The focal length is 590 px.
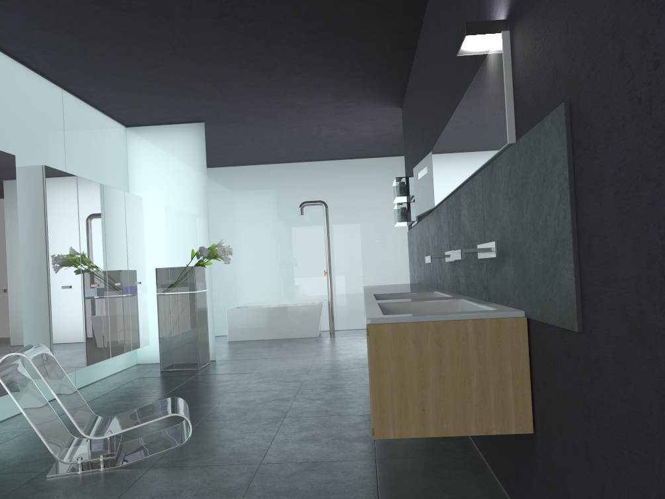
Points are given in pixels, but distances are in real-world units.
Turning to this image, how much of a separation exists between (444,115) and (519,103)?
228 centimetres

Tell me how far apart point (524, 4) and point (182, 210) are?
753cm

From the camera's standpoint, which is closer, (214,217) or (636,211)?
(636,211)

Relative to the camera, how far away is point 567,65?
2.06 meters

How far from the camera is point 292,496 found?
3.44 m

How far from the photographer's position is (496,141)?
298 centimetres

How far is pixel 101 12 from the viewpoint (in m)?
5.43

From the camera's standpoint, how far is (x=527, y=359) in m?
2.67

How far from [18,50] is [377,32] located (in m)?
3.75

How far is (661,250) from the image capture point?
1.47 meters

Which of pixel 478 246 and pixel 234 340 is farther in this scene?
pixel 234 340

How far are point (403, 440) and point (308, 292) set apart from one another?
8.66 meters

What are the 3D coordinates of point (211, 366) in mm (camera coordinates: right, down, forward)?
(-1788, 1731, 8657)

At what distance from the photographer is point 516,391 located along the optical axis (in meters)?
2.67

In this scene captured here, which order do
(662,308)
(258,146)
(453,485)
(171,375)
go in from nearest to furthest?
(662,308), (453,485), (171,375), (258,146)

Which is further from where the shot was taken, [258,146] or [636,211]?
[258,146]

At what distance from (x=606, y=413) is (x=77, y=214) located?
20.7 feet

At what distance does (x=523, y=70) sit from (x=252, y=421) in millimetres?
3885

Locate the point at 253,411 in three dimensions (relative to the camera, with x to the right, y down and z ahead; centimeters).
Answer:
(-76, 156, 564)

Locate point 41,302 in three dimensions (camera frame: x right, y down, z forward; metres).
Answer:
(-3.01, 0.55, 6.09)

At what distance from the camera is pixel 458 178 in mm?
4139

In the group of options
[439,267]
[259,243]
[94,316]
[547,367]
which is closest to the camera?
[547,367]

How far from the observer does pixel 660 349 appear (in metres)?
1.50
